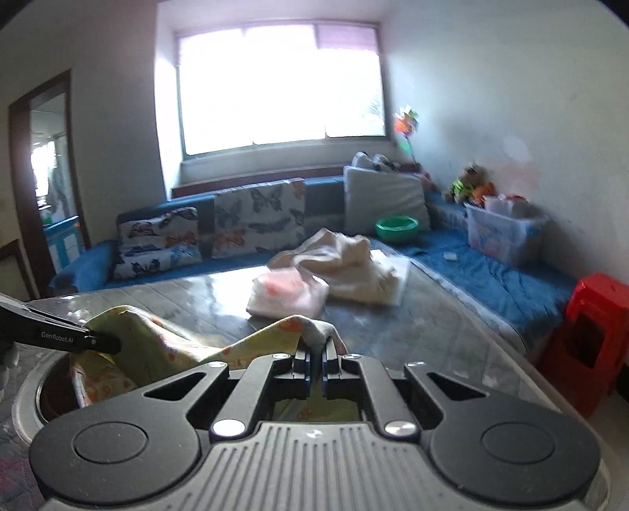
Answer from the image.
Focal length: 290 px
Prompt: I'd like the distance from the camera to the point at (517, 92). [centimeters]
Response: 123.2 cm

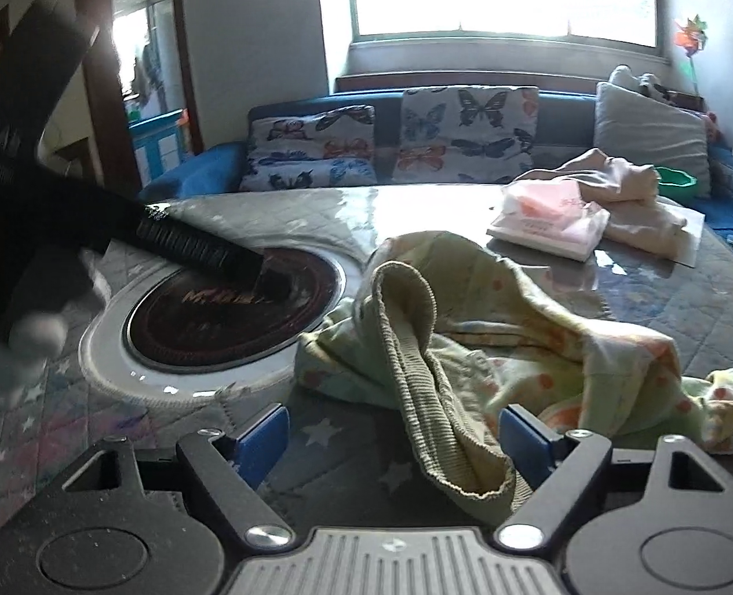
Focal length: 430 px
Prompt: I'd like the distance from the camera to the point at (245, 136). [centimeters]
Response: 167.9 cm

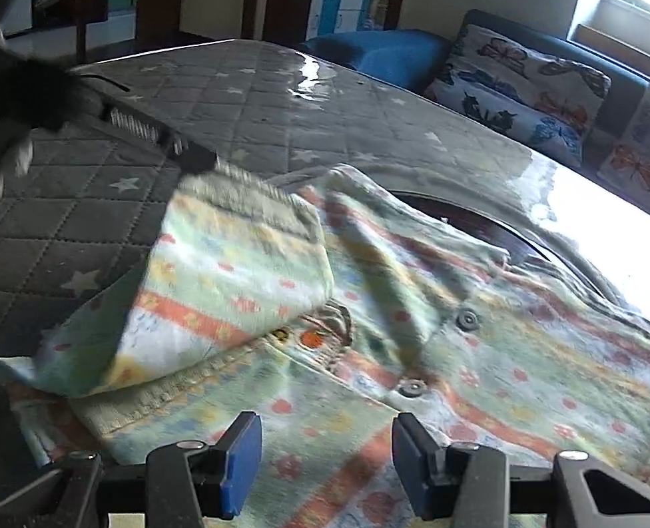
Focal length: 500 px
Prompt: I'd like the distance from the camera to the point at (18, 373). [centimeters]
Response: 19.6 cm

